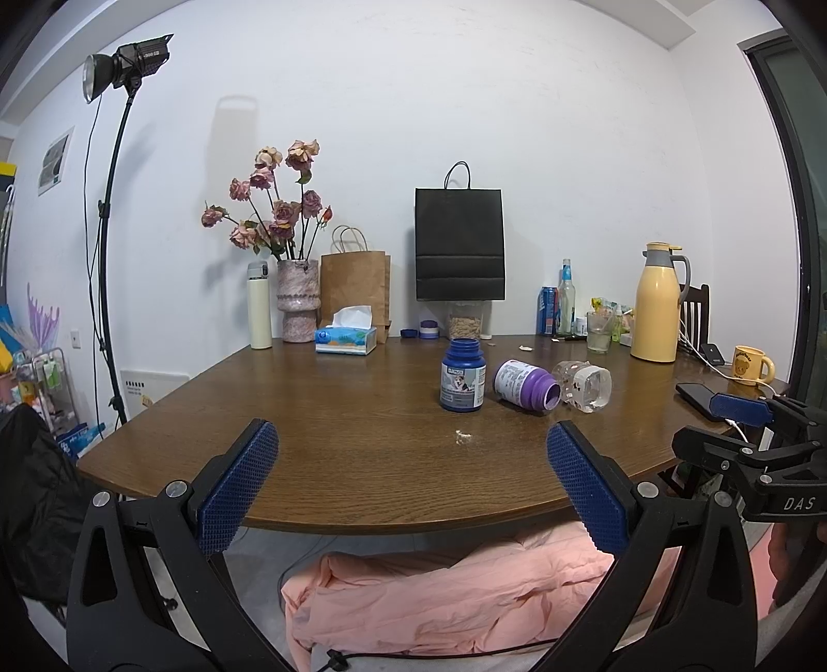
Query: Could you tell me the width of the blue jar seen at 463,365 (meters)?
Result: About 0.060 m, judging by the image.
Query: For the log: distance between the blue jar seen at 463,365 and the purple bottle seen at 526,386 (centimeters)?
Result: approx 9.3 cm
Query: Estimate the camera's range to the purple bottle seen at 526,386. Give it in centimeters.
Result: Around 41.1 cm.
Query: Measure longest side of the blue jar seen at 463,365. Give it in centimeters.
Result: 10.3 cm, roughly.
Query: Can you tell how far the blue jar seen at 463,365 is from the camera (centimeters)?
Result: 42.2 cm or so.
